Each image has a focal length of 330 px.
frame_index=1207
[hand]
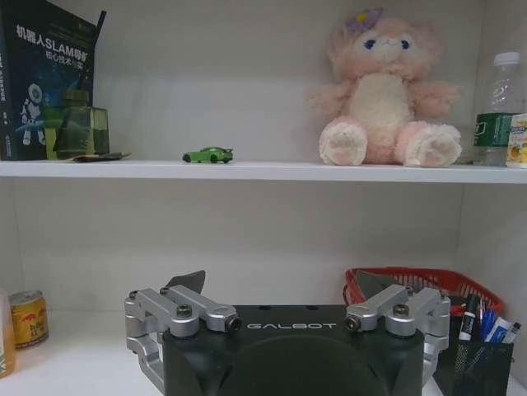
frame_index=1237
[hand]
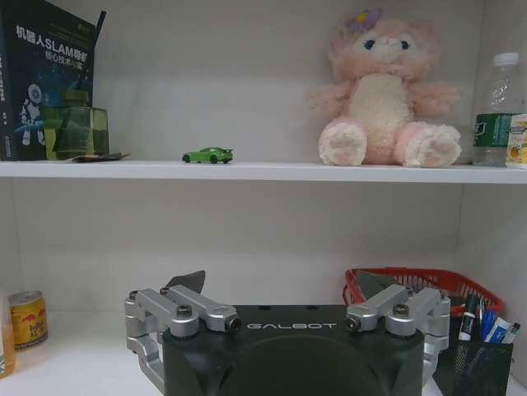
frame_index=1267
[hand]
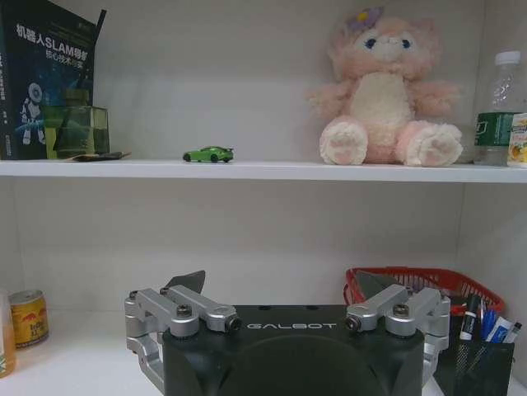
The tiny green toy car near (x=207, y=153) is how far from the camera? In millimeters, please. about 489 millimetres
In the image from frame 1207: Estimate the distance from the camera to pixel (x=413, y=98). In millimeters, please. about 541 millimetres
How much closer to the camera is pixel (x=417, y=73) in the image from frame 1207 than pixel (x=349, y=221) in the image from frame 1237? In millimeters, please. 149 millimetres
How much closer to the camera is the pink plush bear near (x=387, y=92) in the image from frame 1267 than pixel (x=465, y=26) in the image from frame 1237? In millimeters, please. 99 millimetres
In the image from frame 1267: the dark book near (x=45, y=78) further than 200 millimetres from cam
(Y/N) Y
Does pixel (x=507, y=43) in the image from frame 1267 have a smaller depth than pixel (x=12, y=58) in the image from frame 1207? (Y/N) N
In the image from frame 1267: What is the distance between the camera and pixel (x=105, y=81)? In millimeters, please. about 646 millimetres
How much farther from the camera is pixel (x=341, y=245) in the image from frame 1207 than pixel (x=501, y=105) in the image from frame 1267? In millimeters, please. 189 millimetres
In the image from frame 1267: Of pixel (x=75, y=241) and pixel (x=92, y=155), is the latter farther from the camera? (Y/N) N
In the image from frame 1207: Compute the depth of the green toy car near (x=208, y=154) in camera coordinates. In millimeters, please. about 489 millimetres
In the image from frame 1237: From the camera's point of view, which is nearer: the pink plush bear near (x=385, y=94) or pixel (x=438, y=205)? the pink plush bear near (x=385, y=94)
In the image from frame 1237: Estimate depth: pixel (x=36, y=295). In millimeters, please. about 607 millimetres
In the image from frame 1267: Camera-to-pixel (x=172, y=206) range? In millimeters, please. about 688 millimetres
